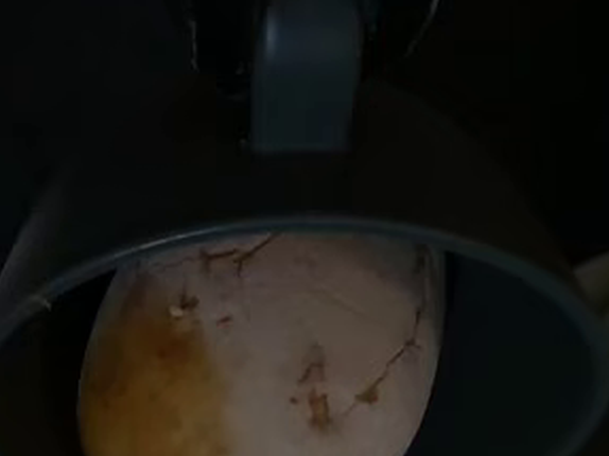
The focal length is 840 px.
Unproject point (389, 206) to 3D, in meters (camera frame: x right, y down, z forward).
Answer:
(0.008, -0.002, 0.083)

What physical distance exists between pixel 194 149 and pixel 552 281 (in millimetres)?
42

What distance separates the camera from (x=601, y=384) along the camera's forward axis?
4.63 inches

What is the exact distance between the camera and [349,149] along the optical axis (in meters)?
0.090

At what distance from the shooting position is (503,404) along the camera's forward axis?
141mm

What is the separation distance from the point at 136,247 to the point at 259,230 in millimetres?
13

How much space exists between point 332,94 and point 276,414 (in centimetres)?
5.1

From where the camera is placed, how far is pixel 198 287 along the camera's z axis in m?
0.112

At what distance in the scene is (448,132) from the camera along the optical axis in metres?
0.110

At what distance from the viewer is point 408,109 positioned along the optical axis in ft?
0.357

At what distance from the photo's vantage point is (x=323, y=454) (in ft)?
0.385

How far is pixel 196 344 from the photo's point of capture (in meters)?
0.111

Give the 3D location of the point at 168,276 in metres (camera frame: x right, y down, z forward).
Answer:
(-0.019, 0.007, 0.113)

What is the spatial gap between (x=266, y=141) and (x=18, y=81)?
618 millimetres

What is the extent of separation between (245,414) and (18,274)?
0.116ft

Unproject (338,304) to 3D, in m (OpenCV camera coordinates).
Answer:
(0.004, 0.010, 0.115)

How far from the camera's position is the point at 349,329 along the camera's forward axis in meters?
0.116
